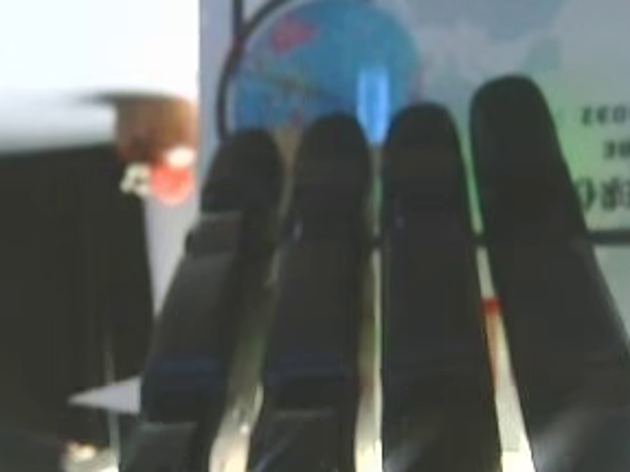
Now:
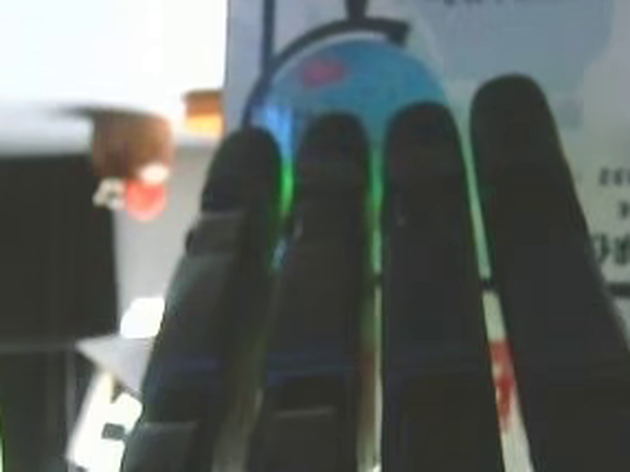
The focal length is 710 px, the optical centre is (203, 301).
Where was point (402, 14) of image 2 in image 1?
out of view
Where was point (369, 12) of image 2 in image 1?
out of view
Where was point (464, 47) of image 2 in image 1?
out of view
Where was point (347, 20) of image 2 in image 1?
out of view
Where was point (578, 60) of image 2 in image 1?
out of view
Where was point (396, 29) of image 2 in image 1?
out of view
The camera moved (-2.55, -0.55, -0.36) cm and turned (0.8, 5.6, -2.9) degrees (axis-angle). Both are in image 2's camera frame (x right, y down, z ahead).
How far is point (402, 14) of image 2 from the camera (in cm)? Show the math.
In image 1: out of view, so can't triangulate
Estimated depth ≈ 19.7 cm
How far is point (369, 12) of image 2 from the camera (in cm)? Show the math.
In image 1: out of view, so can't triangulate
Estimated depth ≈ 20.1 cm
